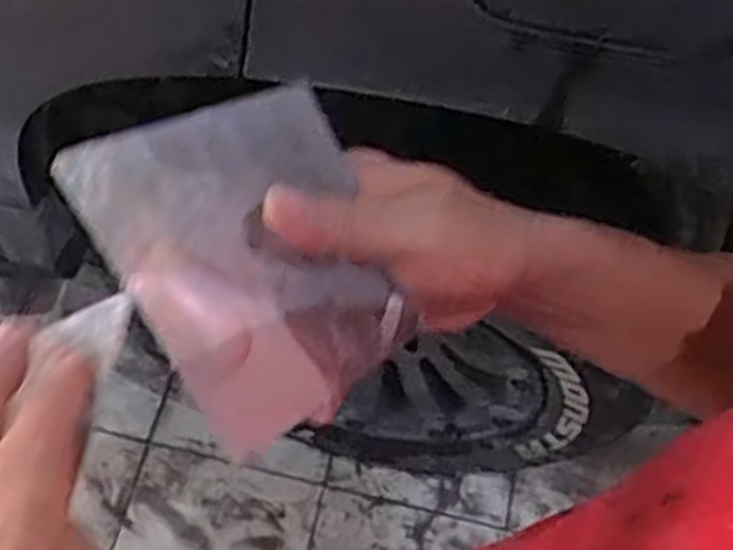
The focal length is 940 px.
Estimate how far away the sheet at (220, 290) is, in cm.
37.7
